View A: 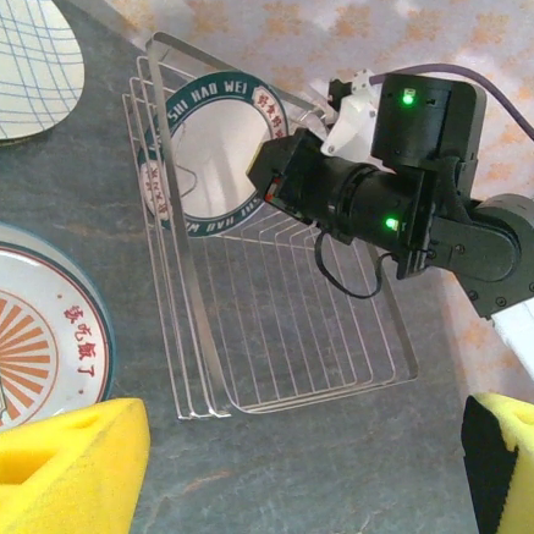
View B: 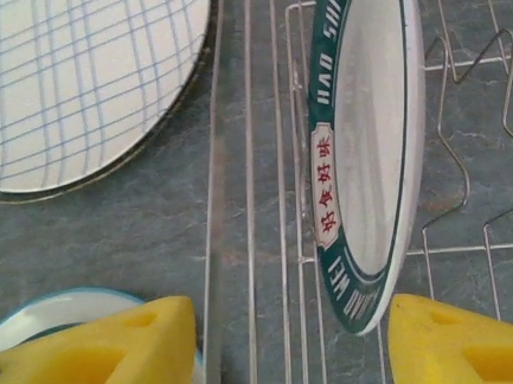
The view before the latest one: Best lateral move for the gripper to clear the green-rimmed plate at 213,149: right.
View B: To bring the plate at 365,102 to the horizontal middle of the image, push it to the left.
